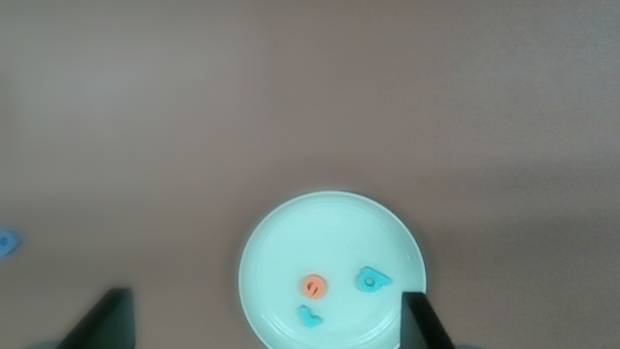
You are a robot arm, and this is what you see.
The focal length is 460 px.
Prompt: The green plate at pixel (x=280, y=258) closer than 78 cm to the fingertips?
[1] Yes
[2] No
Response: 1

